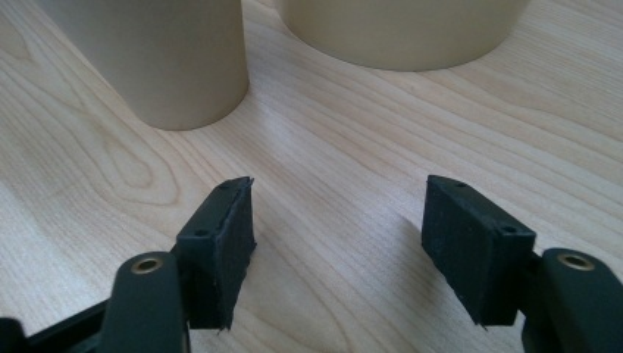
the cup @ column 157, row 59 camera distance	0.100m.
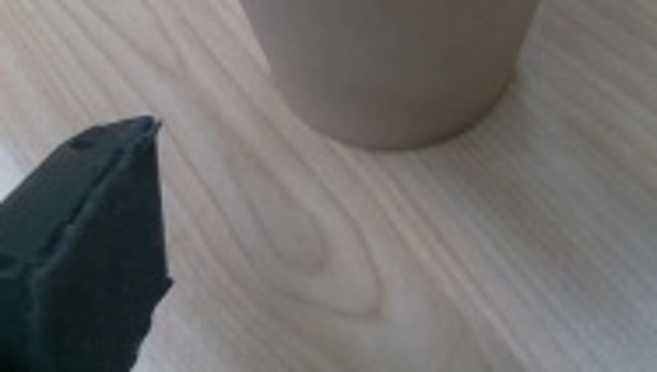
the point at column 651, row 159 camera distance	0.149m.
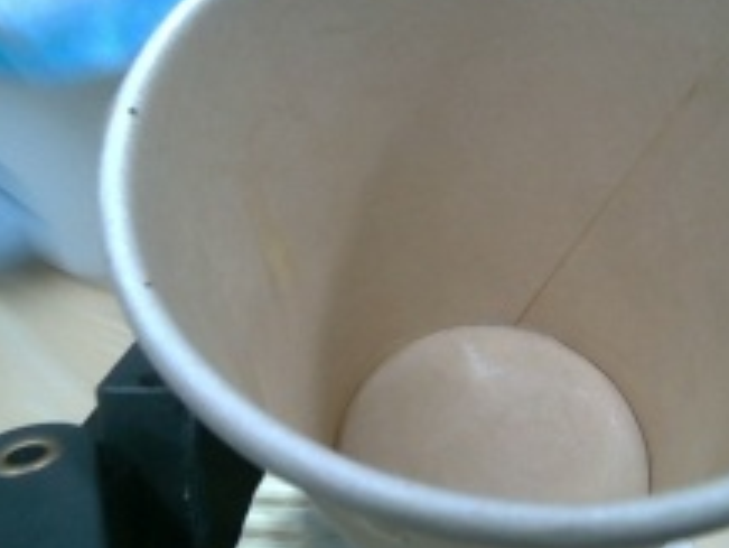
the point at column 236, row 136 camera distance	0.085m.
